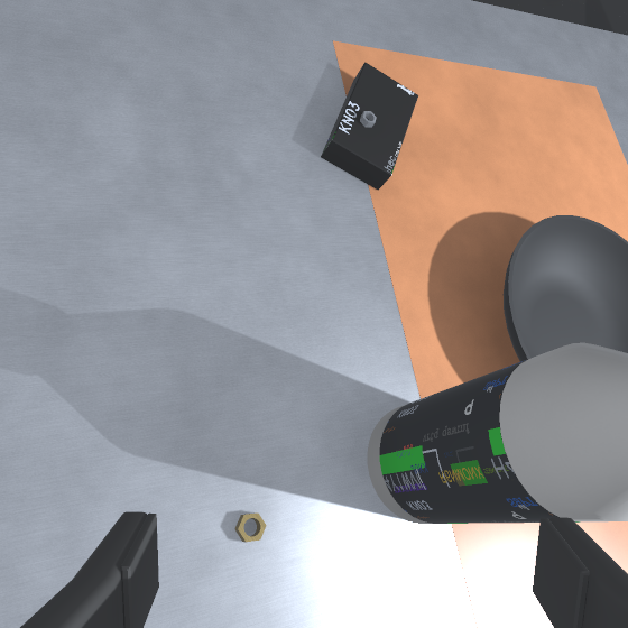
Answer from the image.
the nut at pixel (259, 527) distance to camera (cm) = 27.6
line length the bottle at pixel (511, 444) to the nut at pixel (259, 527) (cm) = 13.5
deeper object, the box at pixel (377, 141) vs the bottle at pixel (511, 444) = box
